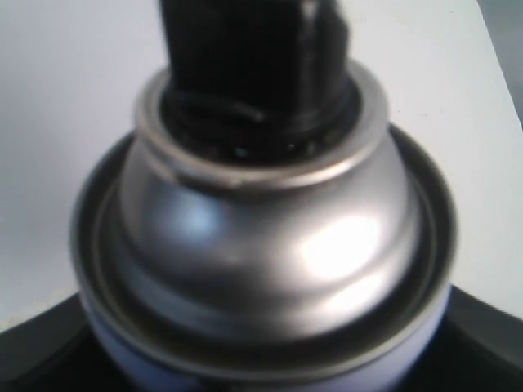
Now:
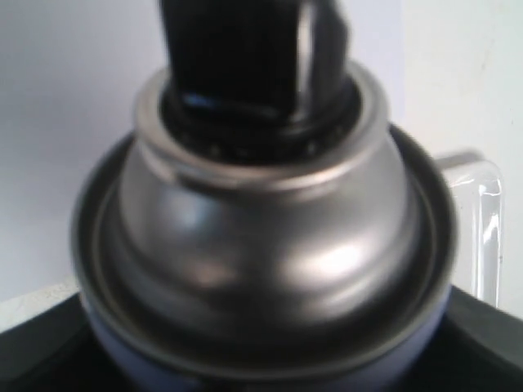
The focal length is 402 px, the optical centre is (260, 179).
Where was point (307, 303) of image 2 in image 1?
moved
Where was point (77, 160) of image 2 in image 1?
out of view
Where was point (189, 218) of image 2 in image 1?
moved
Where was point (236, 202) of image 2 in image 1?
moved
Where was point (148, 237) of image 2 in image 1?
moved
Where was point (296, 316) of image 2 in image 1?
moved
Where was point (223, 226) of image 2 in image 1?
moved
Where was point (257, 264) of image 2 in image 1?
moved
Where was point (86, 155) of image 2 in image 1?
out of view
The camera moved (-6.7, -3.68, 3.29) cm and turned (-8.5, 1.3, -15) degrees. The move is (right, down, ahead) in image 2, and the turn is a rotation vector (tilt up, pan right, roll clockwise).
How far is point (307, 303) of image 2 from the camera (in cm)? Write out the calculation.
Match in image 1: it moved, so can't triangulate
Depth ≈ 6.7 cm
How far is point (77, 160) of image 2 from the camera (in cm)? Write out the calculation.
Match in image 1: out of view, so can't triangulate
Depth ≈ 16.0 cm
